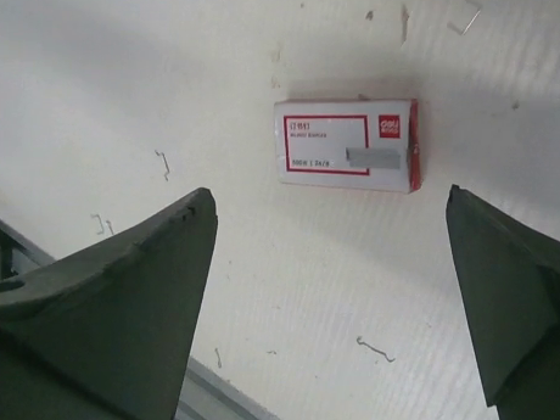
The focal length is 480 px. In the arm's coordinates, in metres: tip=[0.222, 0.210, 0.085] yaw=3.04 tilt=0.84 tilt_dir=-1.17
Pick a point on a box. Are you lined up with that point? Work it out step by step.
Box: pixel (343, 144)
Where the gripper would land if it went straight down: (398, 163)
Error right in the picture ≈ -0.026 m
Error up in the picture ≈ 0.006 m
Picture right, in the arm's axes = (cos(yaw), sin(yaw)) = (cos(3.04), sin(3.04)) = (-0.995, 0.101)
Picture up, in the arm's axes = (-sin(yaw), cos(yaw)) = (-0.101, -0.995)
Move = error right · picture right + error up · picture up = -0.026 · (-0.995, 0.101) + 0.006 · (-0.101, -0.995) = (0.025, -0.009) m
Goal = tip + move = (0.222, 0.210) + (0.025, -0.009) = (0.247, 0.201) m
Distance to move = √(0.025² + (-0.009)²) = 0.027 m
Lined up (within 0.02 m)? 0.027 ≥ 0.02, so no
